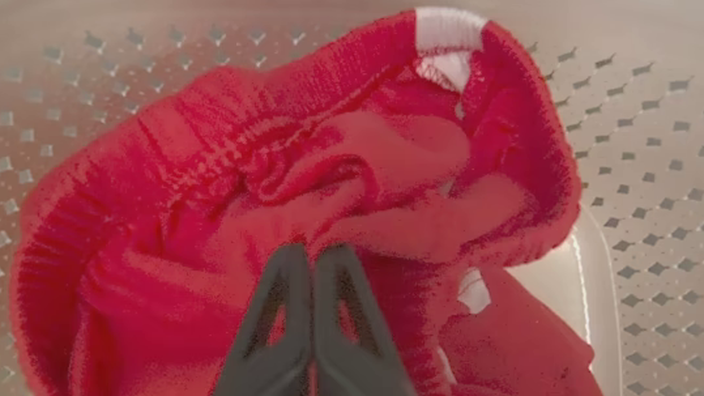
Q1. Camera distance of the point at x=486, y=84?
A1. Depth: 6in.

Q2. What is the true 3D distance from the point at x=140, y=15 to the point at x=600, y=179?
A2. Roughly 8in.

Q3. How far off is the point at x=486, y=84 from the point at x=267, y=20?
A3. The distance is about 3in.

Q4. Can you tell how much farther the camera is from the point at x=627, y=330 than from the point at x=267, y=20?
A4. Around 3in, I think.

Q5. Estimate how far from the lens the point at x=674, y=255 is.
A5. Estimated at 10in.

Q6. Say the depth of the point at x=24, y=166.
A6. Roughly 9in.

